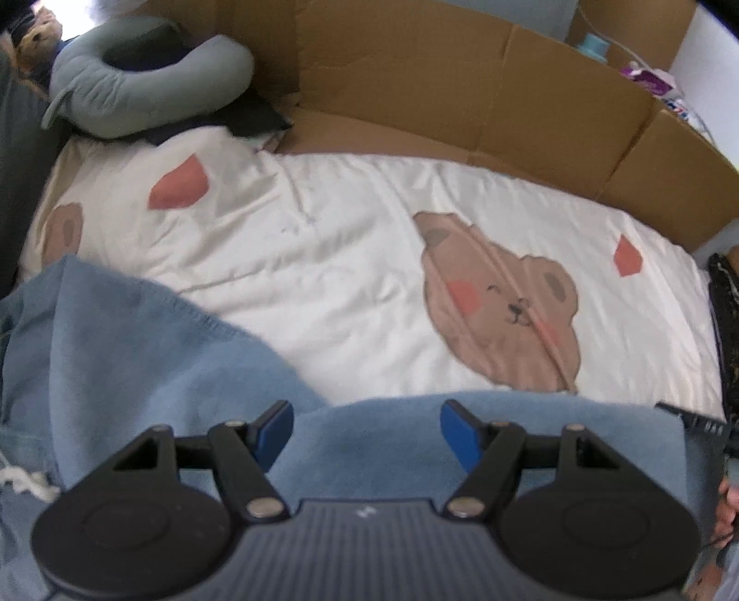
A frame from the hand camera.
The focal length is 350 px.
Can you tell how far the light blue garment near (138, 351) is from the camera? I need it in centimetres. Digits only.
24.9
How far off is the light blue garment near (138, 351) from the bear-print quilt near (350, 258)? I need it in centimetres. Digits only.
21.7
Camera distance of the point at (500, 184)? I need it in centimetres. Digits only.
39.7
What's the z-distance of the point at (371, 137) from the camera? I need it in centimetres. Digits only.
45.4
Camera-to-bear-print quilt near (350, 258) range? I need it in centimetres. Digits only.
32.5
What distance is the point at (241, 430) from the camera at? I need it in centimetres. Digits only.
10.1
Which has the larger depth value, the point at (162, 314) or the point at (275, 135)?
point at (275, 135)
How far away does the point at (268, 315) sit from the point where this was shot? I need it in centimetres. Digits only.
29.3
